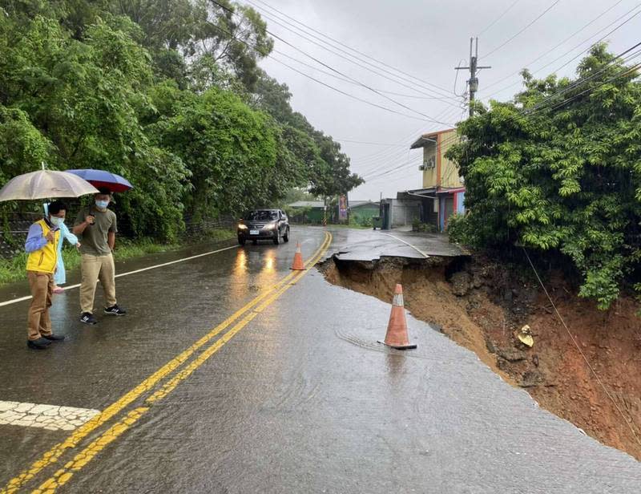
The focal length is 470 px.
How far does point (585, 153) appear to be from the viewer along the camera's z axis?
12.7m

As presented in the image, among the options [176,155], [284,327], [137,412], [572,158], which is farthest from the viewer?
[176,155]

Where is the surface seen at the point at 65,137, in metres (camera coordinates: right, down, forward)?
(-7.63, -3.27, 14.09)

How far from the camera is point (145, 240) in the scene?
1783 cm

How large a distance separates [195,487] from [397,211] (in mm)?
43110

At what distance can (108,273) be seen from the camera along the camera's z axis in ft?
22.8

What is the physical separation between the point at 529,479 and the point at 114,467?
266 cm

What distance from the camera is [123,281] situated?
10367 millimetres

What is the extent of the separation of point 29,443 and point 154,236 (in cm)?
1611

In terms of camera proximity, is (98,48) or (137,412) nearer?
(137,412)

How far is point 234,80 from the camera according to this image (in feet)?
89.9

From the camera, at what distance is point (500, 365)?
11.3m

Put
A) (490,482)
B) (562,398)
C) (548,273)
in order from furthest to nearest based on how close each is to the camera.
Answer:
(548,273), (562,398), (490,482)

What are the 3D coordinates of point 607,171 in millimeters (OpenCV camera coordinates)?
(7788, -2053, 12773)

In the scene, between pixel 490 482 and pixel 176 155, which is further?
pixel 176 155

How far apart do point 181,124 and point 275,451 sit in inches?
701

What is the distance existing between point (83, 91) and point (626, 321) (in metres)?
16.1

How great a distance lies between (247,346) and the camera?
5.72 meters

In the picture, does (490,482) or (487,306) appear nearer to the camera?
(490,482)

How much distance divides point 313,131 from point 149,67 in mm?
36981

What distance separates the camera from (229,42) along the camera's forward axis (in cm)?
3500

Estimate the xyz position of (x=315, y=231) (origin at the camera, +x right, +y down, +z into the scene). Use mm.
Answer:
(-365, -1094, 33000)

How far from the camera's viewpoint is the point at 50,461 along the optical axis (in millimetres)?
3066
